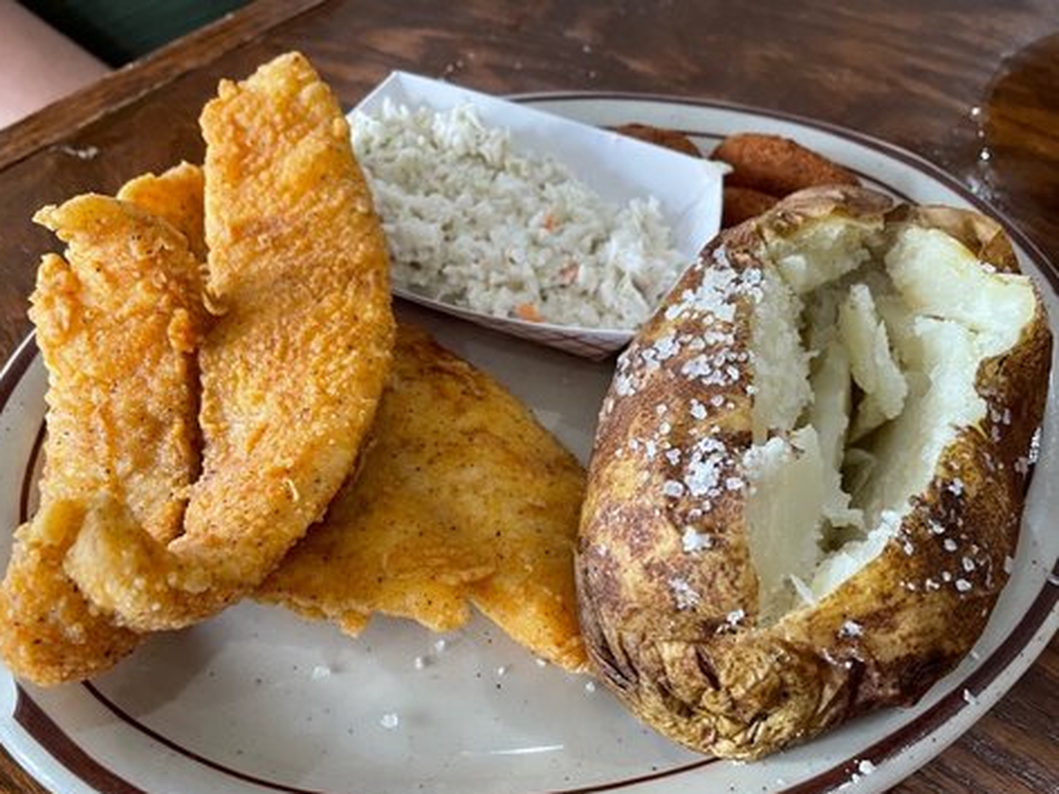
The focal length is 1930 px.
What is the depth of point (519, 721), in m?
0.456
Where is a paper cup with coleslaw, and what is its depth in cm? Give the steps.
Position in the image: (530, 211)
Endpoints: (355, 149), (683, 265)
Size in the image = √((683 - 355)² + (265 - 149)²) = 348 px
Physical size ≈ 9.9 cm
Distance = focal length · physical size / size in the image = 1930 · 9.9 / 348 = 54.9 cm
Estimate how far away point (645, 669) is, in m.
0.422
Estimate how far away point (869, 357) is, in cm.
45.4
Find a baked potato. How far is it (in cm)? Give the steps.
Position in the image: (811, 469)
Endpoints: (676, 739), (945, 209)
Size in the image = √((945 - 676)² + (739 - 209)²) = 594 px
Physical size ≈ 13.2 cm
Distance = focal length · physical size / size in the image = 1930 · 13.2 / 594 = 42.9 cm
